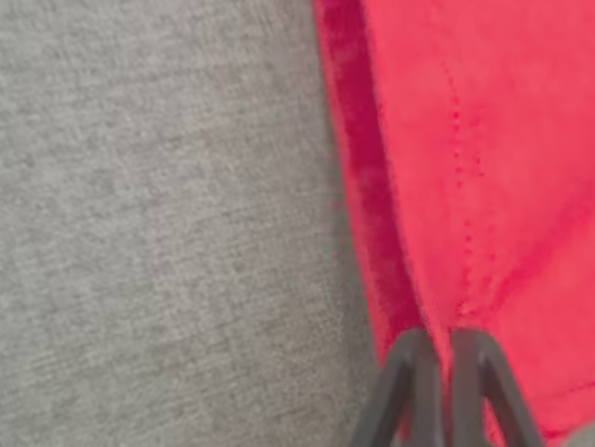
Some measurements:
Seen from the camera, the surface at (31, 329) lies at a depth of 0.124 m.
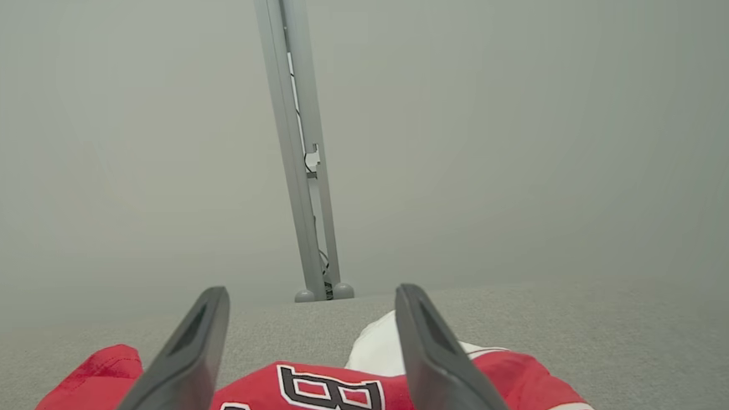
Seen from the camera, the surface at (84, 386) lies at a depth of 0.265 m.
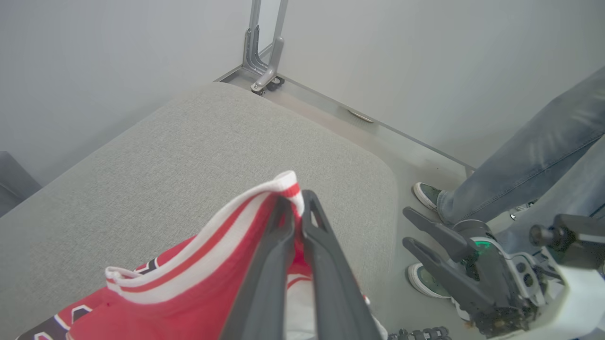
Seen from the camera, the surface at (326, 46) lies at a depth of 0.953 m.
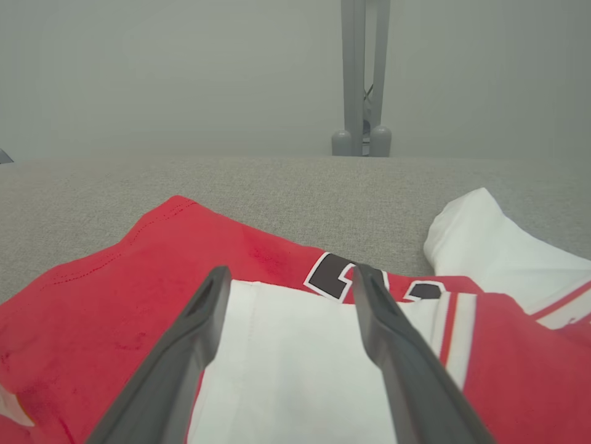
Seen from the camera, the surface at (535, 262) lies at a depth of 0.197 m.
